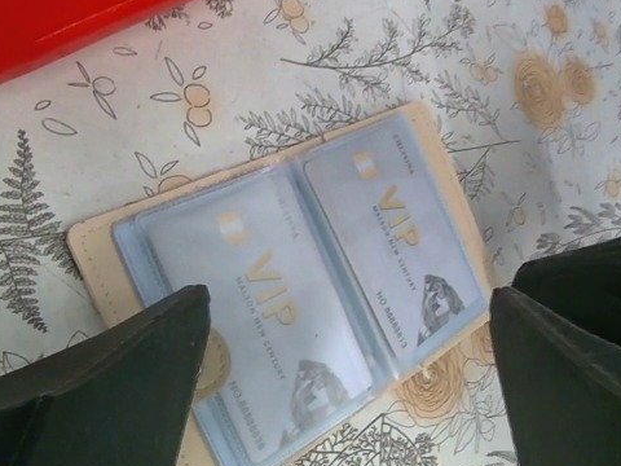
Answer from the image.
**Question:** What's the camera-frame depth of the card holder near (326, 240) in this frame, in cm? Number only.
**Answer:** 21

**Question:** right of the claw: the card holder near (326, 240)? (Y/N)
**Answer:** N.

